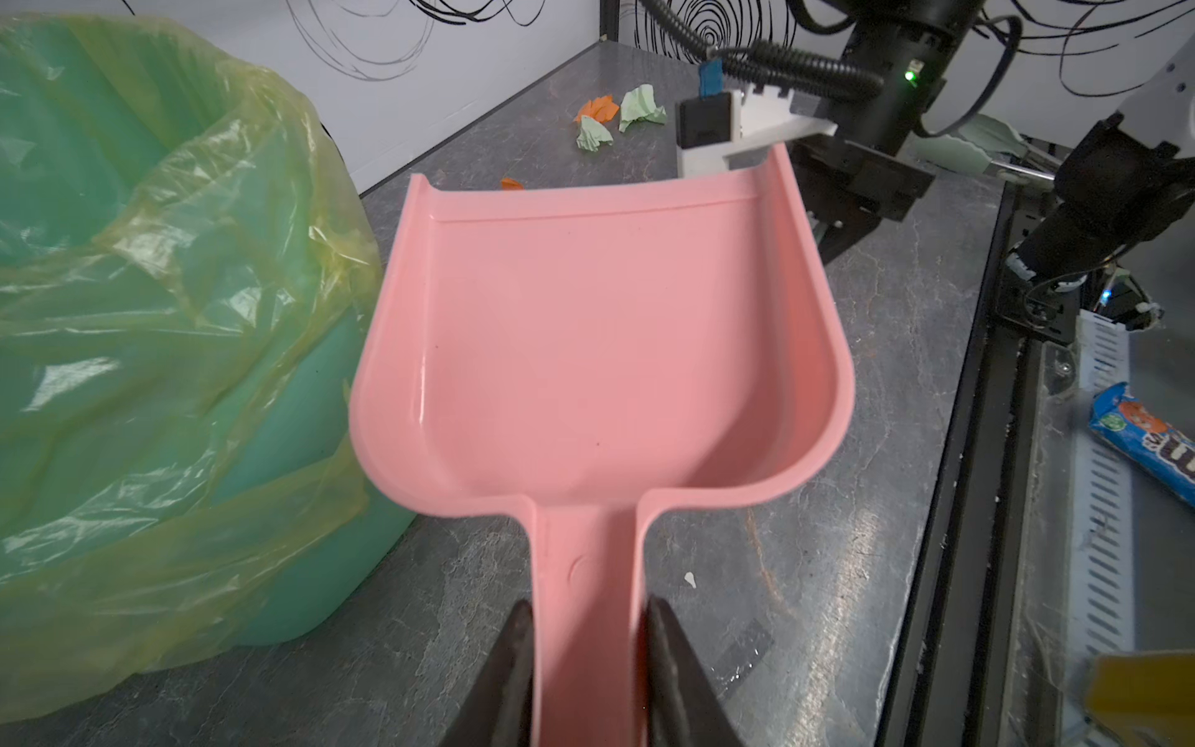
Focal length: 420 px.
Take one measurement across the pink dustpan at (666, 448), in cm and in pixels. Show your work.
True size: about 11.3 cm
Edge pixels: (367, 473), (843, 434)
Size in the image = sqrt((843 - 367)^2 + (473 - 434)^2) = 478 px
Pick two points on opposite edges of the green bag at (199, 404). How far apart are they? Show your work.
True size: about 22.6 cm
Edge pixels: (199, 38), (199, 658)
Size in the image = 658 - 38 = 620 px
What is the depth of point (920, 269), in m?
0.48
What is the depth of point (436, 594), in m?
0.31
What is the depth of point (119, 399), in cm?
12.3
